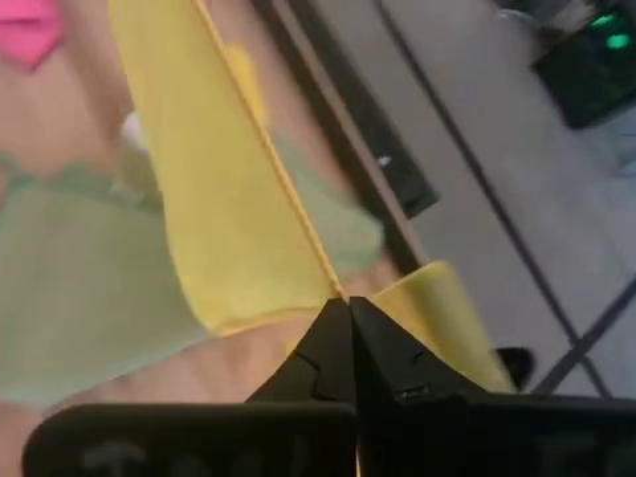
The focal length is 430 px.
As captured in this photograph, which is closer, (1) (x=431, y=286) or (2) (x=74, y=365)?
(2) (x=74, y=365)

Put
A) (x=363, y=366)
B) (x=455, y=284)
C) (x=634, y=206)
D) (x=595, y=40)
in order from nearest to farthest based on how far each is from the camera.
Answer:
(x=363, y=366)
(x=455, y=284)
(x=595, y=40)
(x=634, y=206)

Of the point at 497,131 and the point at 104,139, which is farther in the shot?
the point at 497,131

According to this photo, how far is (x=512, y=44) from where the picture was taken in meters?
2.518

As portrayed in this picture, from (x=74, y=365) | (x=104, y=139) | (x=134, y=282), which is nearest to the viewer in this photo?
(x=74, y=365)

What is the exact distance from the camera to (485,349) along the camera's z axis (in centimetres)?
44.0

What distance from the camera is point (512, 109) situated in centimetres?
231.2

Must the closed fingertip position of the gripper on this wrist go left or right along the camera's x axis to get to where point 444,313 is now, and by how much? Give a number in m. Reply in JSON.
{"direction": "right", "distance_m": 0.126}

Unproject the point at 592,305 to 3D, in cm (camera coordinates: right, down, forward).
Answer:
(131.6, 32.1, 210.0)

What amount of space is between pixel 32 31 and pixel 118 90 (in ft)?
0.281

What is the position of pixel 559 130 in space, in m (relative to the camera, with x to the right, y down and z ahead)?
(1.357, -0.607, 2.463)

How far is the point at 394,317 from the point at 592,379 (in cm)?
193.0

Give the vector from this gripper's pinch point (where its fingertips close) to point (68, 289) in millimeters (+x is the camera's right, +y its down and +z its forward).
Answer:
(-200, 20, 214)

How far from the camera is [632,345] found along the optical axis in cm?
214.8

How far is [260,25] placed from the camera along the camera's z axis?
19.95 inches

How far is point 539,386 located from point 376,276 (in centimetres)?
163.5

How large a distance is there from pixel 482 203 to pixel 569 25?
57.15 inches

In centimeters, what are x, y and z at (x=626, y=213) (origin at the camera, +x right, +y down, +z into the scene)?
(175.3, -14.0, 250.4)

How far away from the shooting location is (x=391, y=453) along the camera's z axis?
0.218 feet

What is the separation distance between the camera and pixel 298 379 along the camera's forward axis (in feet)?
0.212

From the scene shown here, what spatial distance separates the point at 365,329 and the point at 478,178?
207.9 centimetres

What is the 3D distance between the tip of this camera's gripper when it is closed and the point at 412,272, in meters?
0.357

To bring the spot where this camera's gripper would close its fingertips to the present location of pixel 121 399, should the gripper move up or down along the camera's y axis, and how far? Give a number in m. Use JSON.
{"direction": "down", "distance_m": 0.106}

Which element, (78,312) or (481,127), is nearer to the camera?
(78,312)

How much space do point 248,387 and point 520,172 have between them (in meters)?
2.133

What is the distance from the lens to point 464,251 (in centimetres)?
181.5

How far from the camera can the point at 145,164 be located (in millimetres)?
388
